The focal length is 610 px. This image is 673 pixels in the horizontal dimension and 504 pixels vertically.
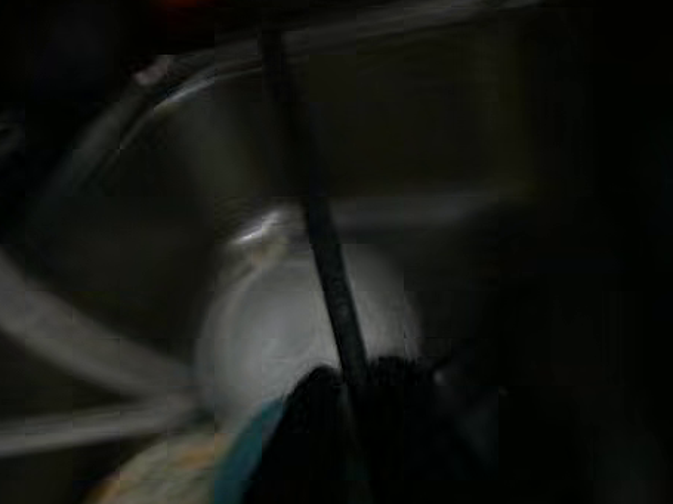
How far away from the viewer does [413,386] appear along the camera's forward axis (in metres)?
0.09

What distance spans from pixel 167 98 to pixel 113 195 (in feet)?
0.34

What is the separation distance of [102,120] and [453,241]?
0.31 meters

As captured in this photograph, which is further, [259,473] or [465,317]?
[465,317]

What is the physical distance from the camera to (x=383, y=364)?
0.09 meters

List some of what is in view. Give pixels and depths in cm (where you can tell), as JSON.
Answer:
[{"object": "teal dish", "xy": [232, 481]}, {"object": "white bowl", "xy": [266, 342]}, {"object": "thin black rod", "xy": [324, 269], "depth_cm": 10.9}]

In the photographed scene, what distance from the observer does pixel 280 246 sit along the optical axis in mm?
577

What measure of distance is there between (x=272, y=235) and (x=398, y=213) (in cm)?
12.4

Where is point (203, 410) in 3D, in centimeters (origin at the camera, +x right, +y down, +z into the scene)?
(-10.8, 12.9, 47.6)

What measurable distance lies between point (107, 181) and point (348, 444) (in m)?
0.43

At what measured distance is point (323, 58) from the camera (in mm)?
490

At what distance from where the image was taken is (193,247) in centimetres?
55.0

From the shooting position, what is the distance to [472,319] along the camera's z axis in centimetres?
45.4

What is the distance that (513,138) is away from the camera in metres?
0.48

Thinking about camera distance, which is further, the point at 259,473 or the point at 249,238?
the point at 249,238

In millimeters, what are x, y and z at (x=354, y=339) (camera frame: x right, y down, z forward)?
(3, 15, 99)

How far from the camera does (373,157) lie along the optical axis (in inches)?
21.23
